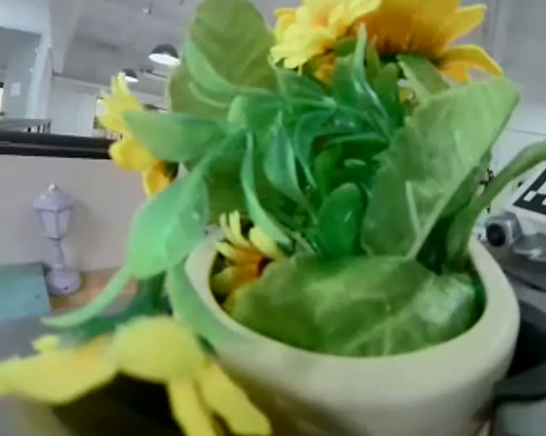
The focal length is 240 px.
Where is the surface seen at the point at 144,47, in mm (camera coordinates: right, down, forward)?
(-3116, -3606, 4630)

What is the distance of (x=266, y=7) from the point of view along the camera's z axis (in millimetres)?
3294

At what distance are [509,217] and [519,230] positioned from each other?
12 mm

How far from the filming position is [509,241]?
4.62 inches

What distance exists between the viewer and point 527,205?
0.111m

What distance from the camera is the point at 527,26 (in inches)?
62.03

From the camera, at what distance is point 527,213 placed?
0.107 metres

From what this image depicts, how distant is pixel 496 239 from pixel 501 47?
196.95 inches

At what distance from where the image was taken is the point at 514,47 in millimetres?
2132

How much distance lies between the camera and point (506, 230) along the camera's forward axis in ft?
0.393

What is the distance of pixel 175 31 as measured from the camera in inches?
159.85

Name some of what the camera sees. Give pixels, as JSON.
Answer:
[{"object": "pale pot", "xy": [367, 383]}]

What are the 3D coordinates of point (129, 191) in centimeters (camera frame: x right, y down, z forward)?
(-30.7, -4.7, 51.3)
